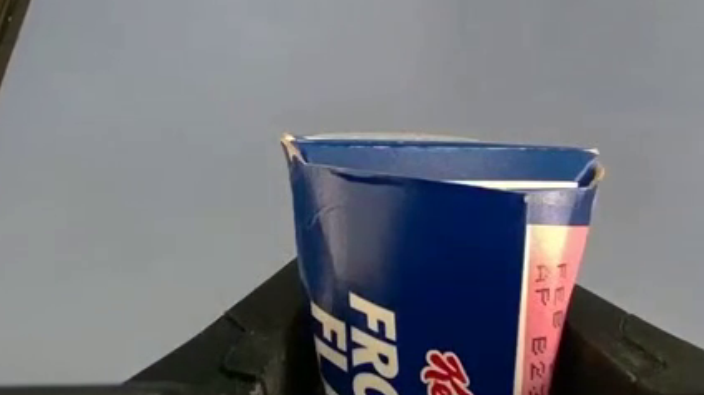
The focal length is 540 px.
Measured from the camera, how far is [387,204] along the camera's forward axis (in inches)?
2.79

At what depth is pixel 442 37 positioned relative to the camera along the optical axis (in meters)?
0.308

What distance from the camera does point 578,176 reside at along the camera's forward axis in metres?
0.069

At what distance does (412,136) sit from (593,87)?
11.4 cm

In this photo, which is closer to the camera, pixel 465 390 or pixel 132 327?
pixel 465 390

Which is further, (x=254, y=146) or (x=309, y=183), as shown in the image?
(x=254, y=146)

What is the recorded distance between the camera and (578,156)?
7.1 cm

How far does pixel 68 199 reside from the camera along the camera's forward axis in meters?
0.284

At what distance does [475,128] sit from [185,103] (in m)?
0.161

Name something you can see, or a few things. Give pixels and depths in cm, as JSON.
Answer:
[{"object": "box", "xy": [434, 302], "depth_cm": 7.1}]

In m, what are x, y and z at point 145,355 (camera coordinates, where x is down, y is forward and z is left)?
(0.081, 0.279, 0.105)

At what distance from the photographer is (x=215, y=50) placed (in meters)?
0.297

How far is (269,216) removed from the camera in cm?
29.1

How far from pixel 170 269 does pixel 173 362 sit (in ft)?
0.763

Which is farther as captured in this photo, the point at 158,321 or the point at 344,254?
the point at 158,321

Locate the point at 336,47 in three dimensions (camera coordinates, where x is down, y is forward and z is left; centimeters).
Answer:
(-8.5, 30.3, 0.9)

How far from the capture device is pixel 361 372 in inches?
2.96

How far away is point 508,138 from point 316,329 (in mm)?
251
